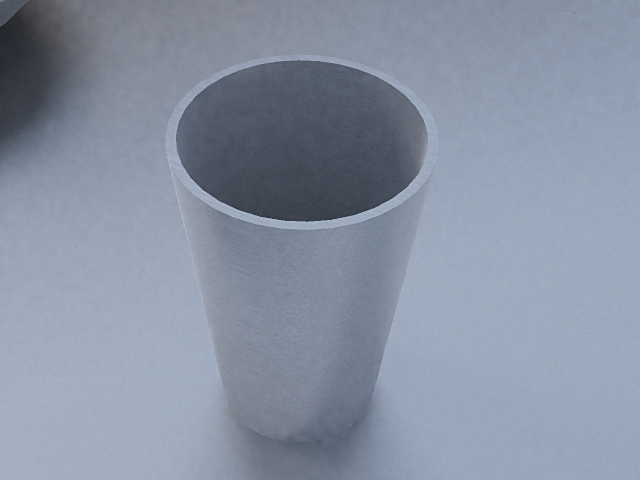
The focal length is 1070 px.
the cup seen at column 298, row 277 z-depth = 29.4 cm
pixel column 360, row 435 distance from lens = 36.9 cm
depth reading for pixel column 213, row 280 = 31.3 cm
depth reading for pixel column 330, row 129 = 34.6 cm
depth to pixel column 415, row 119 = 31.8 cm
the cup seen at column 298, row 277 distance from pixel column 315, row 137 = 7.0 cm
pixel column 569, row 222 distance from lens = 44.7 cm
